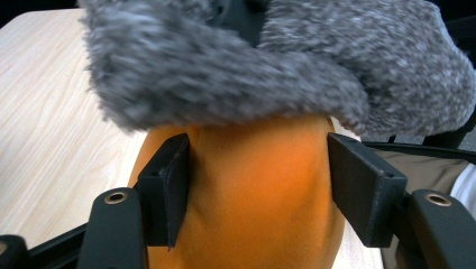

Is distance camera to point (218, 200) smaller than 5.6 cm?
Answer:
No
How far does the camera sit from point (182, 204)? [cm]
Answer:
8.4 cm
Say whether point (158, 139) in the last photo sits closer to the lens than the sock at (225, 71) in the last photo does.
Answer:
No
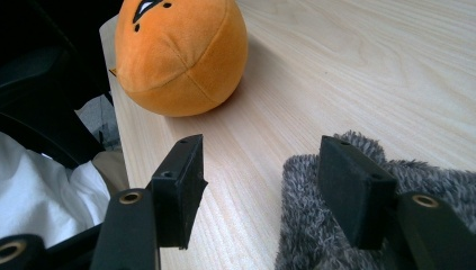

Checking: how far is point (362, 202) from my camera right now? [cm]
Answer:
6.8 cm
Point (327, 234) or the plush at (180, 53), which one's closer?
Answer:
Point (327, 234)
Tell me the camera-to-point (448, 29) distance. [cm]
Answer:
19.7 cm
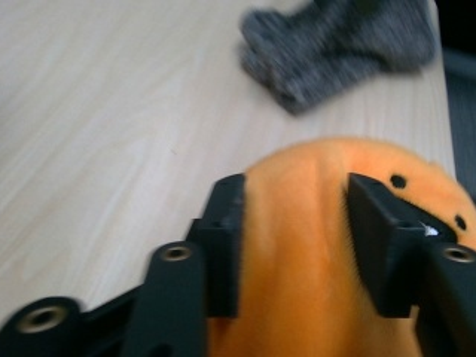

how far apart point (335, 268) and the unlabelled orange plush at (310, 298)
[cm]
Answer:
1.1 cm
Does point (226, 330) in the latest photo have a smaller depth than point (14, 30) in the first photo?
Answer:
Yes
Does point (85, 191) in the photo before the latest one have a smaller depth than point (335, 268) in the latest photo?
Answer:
No
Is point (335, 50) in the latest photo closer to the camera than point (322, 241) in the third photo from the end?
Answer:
No
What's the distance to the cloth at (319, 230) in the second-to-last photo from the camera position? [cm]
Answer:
12.8 cm
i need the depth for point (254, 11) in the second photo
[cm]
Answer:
32.4 cm
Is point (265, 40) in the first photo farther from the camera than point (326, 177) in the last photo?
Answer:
No
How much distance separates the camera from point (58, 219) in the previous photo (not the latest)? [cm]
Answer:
28.3 cm
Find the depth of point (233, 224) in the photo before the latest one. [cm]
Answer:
16.8 cm
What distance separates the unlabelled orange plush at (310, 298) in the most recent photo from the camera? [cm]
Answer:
8.6 cm
